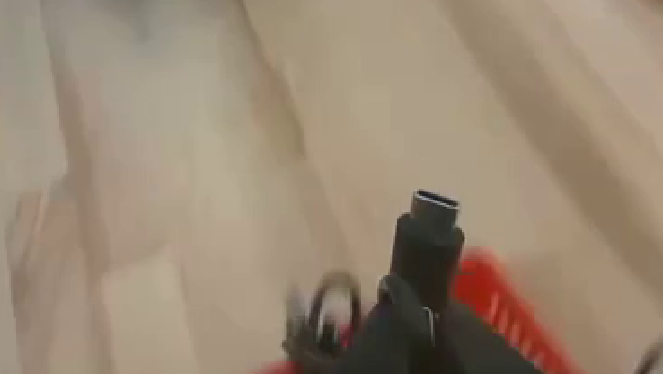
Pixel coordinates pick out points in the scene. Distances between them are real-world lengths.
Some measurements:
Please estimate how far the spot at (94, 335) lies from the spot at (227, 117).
14.5 centimetres.
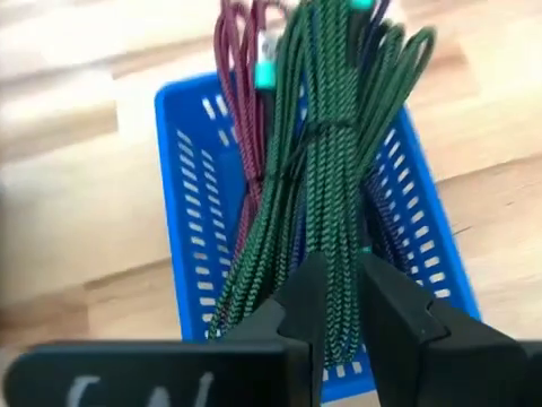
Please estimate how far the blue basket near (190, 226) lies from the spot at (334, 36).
10.2 centimetres.
